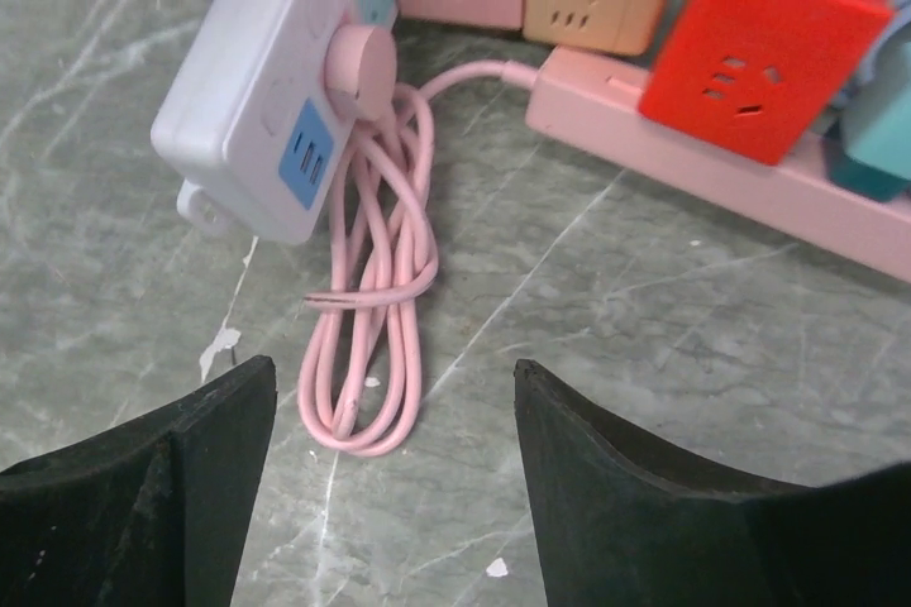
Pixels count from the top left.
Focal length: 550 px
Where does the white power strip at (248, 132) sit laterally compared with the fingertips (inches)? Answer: It's 1.9 inches left.
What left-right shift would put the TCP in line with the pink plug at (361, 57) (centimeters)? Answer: 1.5 centimeters left.
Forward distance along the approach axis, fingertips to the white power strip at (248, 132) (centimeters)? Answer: 7.4 centimeters ahead.
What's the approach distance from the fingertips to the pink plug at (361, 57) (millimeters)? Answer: The pink plug at (361, 57) is 124 millimeters ahead.
